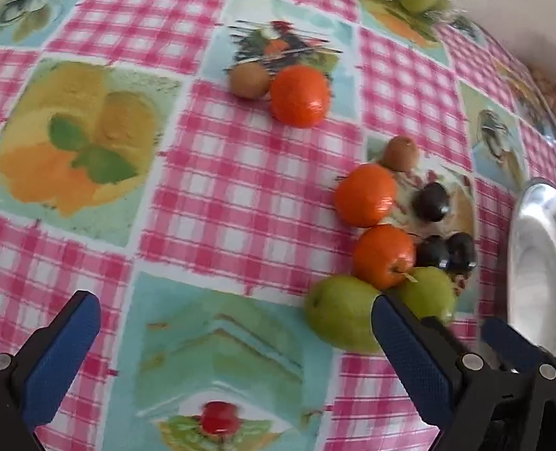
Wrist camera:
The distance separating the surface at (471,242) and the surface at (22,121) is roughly 317 mm.
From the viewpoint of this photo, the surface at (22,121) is 149 mm away.
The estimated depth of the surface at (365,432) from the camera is 163 mm.
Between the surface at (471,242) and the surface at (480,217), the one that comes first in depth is the surface at (471,242).
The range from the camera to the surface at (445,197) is 206 mm.
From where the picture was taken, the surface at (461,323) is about 206 mm away.
